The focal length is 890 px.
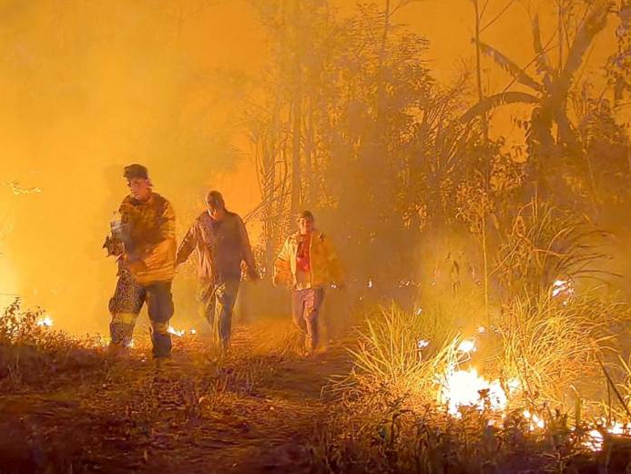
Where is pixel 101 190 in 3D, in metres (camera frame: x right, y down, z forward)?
(-4.24, -0.91, 17.41)

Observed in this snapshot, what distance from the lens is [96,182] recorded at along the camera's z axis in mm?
17383

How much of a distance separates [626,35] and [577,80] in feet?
4.15

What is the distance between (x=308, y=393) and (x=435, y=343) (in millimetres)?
1656

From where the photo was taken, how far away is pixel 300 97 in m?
15.0

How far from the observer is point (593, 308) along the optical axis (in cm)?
818

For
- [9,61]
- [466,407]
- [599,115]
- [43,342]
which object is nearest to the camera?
[466,407]

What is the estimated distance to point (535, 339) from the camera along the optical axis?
6961 mm

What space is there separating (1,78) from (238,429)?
39.2 ft

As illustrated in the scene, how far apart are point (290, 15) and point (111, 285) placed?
20.6ft

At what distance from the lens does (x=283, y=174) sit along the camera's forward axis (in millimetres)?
15204

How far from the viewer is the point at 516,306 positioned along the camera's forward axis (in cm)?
697

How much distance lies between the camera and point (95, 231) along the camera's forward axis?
17.3m

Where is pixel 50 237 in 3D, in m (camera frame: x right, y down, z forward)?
(-5.25, 0.01, 17.36)

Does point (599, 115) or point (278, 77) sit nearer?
point (599, 115)

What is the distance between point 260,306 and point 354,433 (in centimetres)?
869

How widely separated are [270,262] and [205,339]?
286 centimetres

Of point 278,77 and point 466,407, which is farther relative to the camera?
point 278,77

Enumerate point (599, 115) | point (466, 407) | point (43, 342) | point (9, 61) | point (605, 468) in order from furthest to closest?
point (9, 61), point (599, 115), point (43, 342), point (466, 407), point (605, 468)

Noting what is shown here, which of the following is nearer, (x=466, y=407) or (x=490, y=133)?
(x=466, y=407)

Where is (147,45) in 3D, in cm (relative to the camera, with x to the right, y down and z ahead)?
(-339, -388, 1779)

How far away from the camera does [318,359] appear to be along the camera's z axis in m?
10.1

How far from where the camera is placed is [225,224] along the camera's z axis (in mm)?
9817
